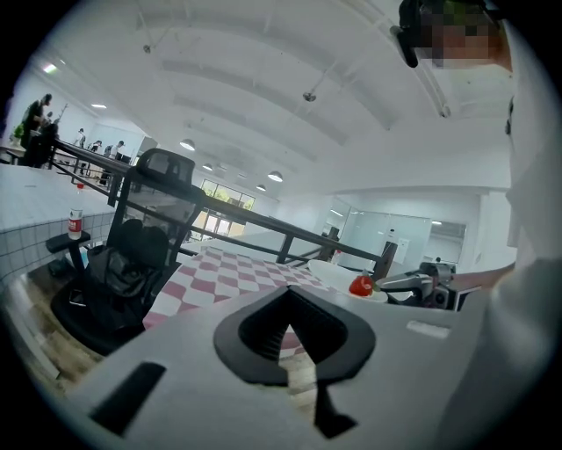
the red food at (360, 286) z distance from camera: 17 centimeters
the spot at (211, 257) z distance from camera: 65 centimeters
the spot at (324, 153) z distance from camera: 407 centimeters
